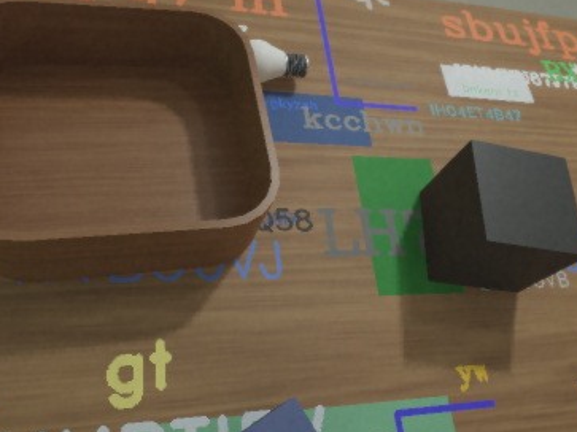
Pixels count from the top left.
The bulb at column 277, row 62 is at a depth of 316 millimeters.
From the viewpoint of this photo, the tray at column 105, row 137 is 284 millimeters away.
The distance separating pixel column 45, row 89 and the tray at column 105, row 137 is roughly 40 millimeters.
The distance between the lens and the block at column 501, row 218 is 262 millimeters.
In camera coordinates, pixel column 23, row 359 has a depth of 232 millimeters.
